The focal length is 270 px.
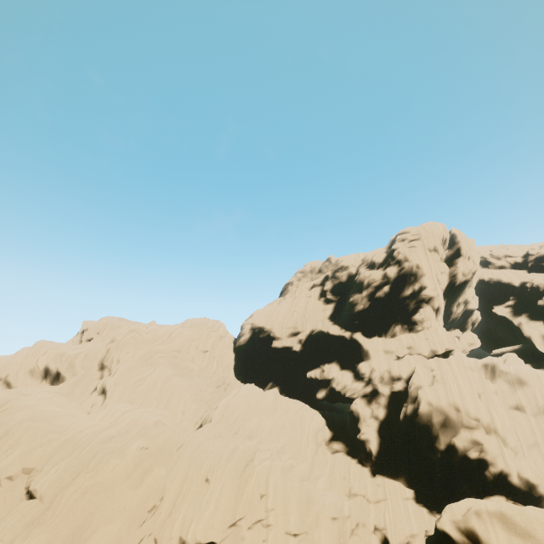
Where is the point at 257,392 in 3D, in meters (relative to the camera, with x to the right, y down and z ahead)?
(-1.91, 15.48, 35.00)

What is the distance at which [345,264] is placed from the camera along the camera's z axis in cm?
5031

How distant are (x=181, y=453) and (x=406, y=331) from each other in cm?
2948

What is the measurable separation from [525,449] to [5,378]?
192 ft

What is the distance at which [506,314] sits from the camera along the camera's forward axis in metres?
45.0

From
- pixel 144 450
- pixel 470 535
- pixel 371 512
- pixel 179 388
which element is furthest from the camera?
pixel 179 388

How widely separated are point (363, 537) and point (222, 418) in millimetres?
16264

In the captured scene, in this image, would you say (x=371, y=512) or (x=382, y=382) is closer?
(x=371, y=512)

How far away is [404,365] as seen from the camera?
103 ft

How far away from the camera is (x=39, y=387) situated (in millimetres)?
32094

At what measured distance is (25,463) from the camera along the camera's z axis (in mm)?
17844

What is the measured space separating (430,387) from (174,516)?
25451 millimetres

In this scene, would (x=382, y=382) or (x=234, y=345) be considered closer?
(x=382, y=382)

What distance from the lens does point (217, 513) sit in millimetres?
18656

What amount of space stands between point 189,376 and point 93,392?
1093 centimetres

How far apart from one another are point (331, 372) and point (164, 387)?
21.5 m

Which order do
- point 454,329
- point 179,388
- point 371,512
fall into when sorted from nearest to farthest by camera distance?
point 371,512
point 179,388
point 454,329

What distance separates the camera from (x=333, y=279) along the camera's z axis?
50.9 metres

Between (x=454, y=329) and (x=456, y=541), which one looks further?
(x=454, y=329)

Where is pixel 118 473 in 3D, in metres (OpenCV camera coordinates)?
(-10.44, 13.73, 18.50)

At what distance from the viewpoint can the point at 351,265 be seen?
4938 centimetres

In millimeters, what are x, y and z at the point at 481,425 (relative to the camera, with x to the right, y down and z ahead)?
(20377, 14921, 26453)

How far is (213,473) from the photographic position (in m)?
20.9
